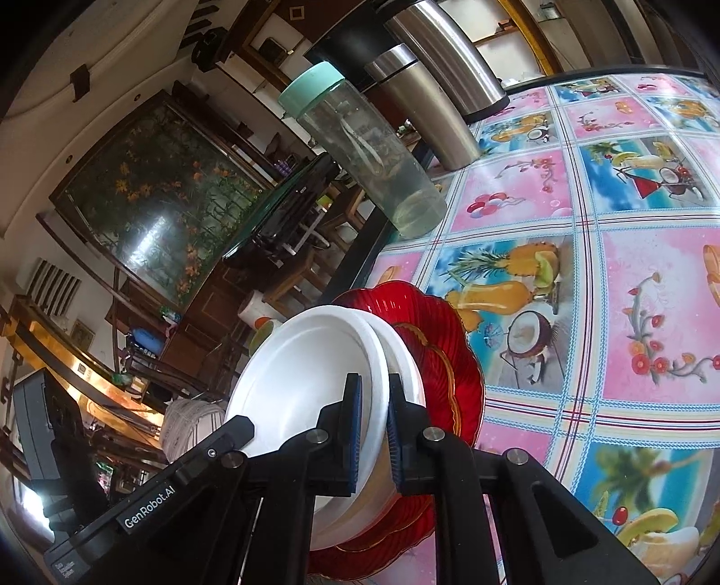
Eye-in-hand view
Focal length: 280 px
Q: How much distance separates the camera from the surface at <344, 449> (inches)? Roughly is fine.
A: around 3in
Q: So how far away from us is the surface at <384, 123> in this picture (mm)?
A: around 219mm
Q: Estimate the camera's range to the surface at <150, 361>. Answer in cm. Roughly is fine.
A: around 110cm
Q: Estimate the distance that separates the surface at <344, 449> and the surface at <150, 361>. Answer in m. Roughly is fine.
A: around 1.53m
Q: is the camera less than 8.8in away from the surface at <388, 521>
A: yes
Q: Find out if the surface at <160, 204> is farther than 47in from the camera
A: yes
